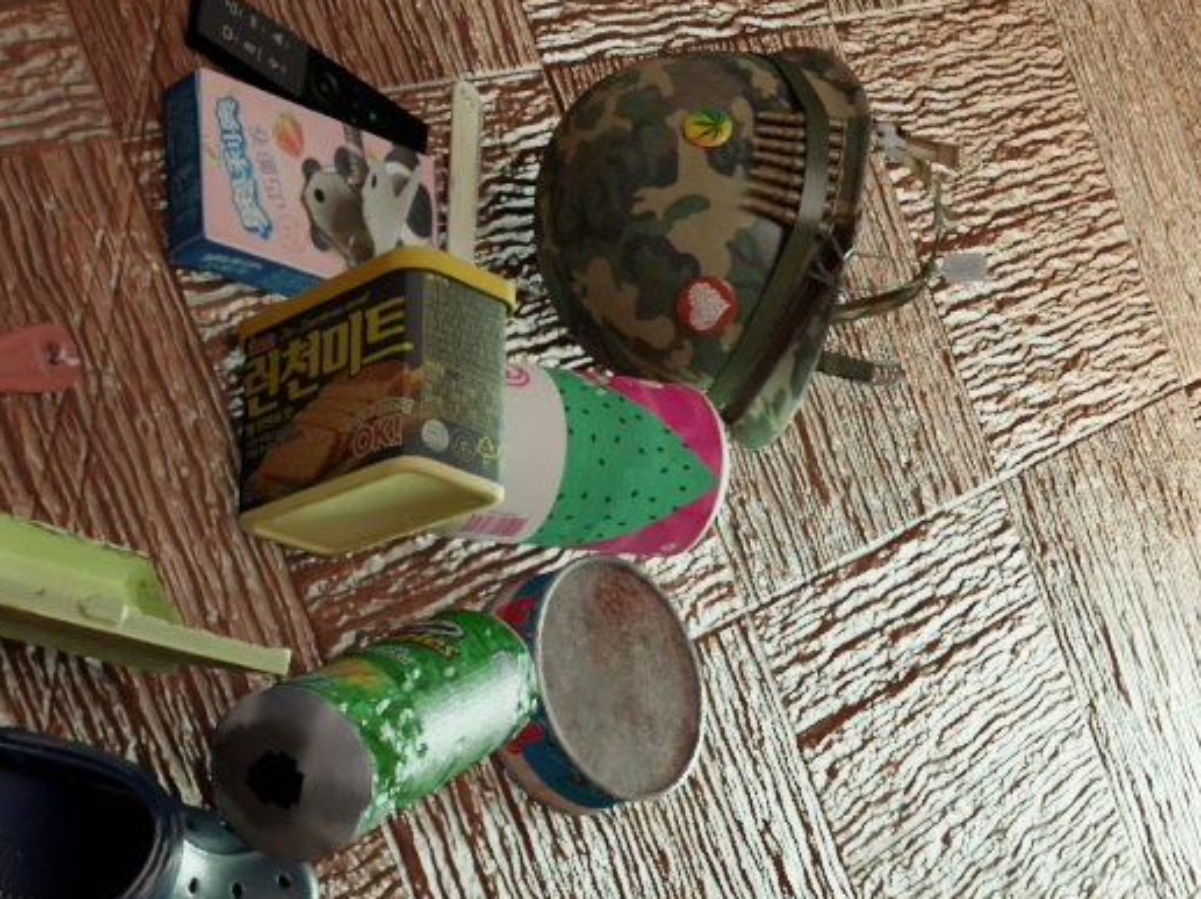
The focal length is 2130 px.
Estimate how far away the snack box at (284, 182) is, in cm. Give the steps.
Edge pixels: (163, 134), (440, 241)
Actual span parallel to the image plane ≈ 14.4 cm
Span in pixels = √((440 − 163)² + (241 − 134)²) = 297 px
Distance from the camera = focal length × actual span / span in pixels = 2130 × 14.4 / 297 = 103.3 cm
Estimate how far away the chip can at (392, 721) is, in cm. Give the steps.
Edge pixels: (216, 809), (530, 652)
Actual span parallel to the image plane ≈ 15.1 cm
Span in pixels = √((530 − 216)² + (809 − 652)²) = 351 px
Distance from the camera = focal length × actual span / span in pixels = 2130 × 15.1 / 351 = 91.6 cm
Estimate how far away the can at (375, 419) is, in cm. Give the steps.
Edge pixels: (379, 255), (377, 544)
Actual span parallel to the image plane ≈ 13.1 cm
Span in pixels = √((379 − 377)² + (544 − 255)²) = 289 px
Distance from the camera = focal length × actual span / span in pixels = 2130 × 13.1 / 289 = 96.6 cm
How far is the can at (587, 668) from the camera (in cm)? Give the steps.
Edge pixels: (596, 555), (596, 811)
Actual span parallel to the image plane ≈ 13.2 cm
Span in pixels = 811 − 555 = 256 px
Distance from the camera = focal length × actual span / span in pixels = 2130 × 13.2 / 256 = 109.8 cm
